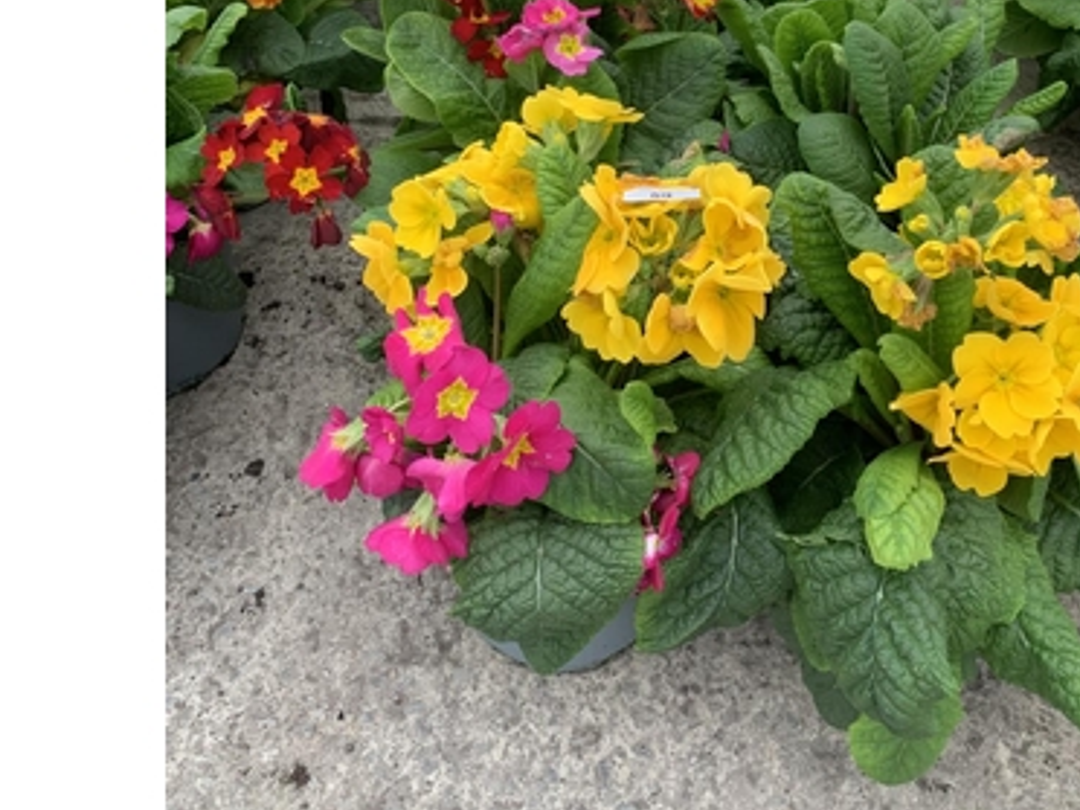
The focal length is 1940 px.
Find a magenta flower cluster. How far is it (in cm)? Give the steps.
Pixel: (439, 442)
Endpoints: (364, 544), (497, 367)
Apparent size = sqrt((497 - 364)**2 + (544 - 367)**2) = 221 px
Physical size ~ 9.5 cm
Depth = focal length * physical size / apparent size = 1940 * 9.5 / 221 = 83.4 cm
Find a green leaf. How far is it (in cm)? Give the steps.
Pixel: (878, 631)
Endpoints: (817, 544), (936, 724)
Apparent size = sqrt((936 - 817)**2 + (724 - 544)**2) = 216 px
Physical size ~ 9.7 cm
Depth = focal length * physical size / apparent size = 1940 * 9.7 / 216 = 87.1 cm
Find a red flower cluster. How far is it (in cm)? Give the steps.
Pixel: (285, 161)
Endpoints: (204, 143), (367, 181)
Apparent size = sqrt((367 - 204)**2 + (181 - 143)**2) = 167 px
Physical size ~ 9.1 cm
Depth = focal length * physical size / apparent size = 1940 * 9.1 / 167 = 105.7 cm
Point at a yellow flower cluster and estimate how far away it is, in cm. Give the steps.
Pixel: (1023, 332)
Endpoints: (959, 140), (1037, 474)
Apparent size = sqrt((1037 - 959)**2 + (474 - 140)**2) = 343 px
Physical size ~ 15.2 cm
Depth = focal length * physical size / apparent size = 1940 * 15.2 / 343 = 86.0 cm
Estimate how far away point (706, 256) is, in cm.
84.6
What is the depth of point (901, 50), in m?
1.065
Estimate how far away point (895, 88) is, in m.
1.059
